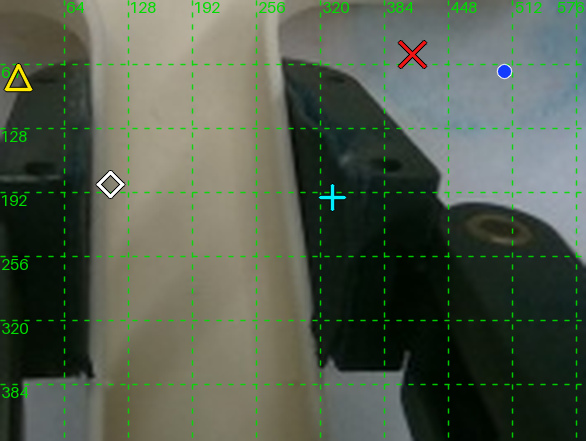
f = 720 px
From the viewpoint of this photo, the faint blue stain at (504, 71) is 14 centimeters away.
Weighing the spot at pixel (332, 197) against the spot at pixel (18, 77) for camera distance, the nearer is the spot at pixel (332, 197).
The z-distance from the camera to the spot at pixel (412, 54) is 14 centimeters.
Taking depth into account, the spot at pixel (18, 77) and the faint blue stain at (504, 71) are 9 centimeters apart.
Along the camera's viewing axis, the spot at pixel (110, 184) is 10 centimeters out.
